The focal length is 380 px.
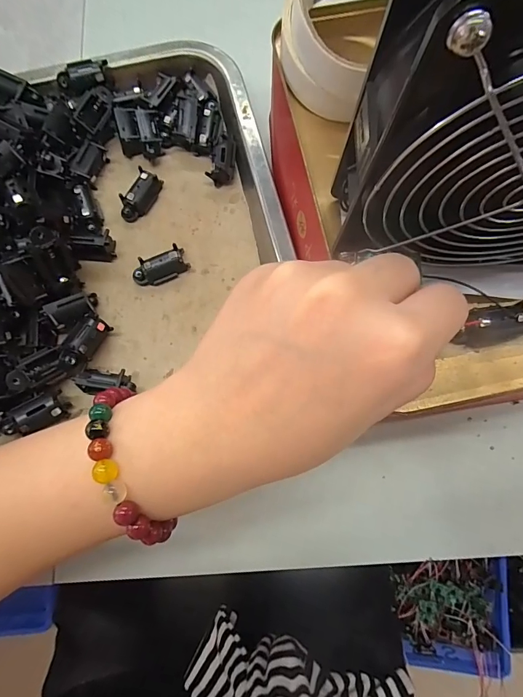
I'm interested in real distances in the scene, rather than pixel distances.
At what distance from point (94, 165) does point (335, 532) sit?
28.7cm

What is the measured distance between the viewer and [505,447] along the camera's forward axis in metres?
0.234

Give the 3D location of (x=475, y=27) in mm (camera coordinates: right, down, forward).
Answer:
(45, -68, 79)

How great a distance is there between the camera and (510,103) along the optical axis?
96 millimetres

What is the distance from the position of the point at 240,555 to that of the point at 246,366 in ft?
0.498

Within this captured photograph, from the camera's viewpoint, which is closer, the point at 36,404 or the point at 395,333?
the point at 395,333

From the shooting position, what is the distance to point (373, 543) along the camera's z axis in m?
0.222

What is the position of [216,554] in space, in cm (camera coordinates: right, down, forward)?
(-2.6, 12.0, 22.0)

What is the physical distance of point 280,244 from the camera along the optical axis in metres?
0.239

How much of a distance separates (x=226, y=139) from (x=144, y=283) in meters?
0.114

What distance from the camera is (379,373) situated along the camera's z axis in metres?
0.108

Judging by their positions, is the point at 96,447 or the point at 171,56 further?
the point at 171,56

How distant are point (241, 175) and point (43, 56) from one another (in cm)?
18.8

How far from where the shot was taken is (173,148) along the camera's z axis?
27.5 cm

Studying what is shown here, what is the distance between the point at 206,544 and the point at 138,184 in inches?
9.15

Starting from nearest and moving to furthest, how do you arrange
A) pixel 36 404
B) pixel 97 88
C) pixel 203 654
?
1. pixel 36 404
2. pixel 97 88
3. pixel 203 654

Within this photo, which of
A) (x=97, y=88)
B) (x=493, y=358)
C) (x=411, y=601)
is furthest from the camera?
(x=411, y=601)

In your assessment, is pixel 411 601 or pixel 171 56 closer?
pixel 171 56

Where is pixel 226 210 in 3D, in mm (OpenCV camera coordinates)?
(-25, -97, 265)

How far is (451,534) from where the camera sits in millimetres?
227

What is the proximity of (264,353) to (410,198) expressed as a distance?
0.291 feet

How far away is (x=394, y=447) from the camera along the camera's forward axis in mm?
234

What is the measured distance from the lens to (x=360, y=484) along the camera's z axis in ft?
0.752
